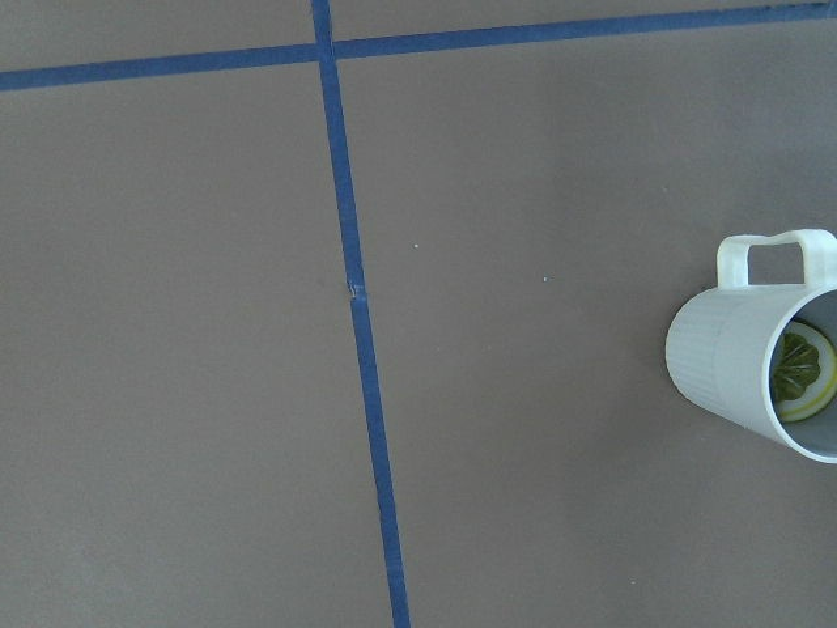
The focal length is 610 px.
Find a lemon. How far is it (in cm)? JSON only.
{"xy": [801, 373], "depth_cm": 32.6}
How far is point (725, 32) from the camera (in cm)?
35.1
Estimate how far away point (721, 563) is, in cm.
37.7
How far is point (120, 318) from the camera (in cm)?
33.2
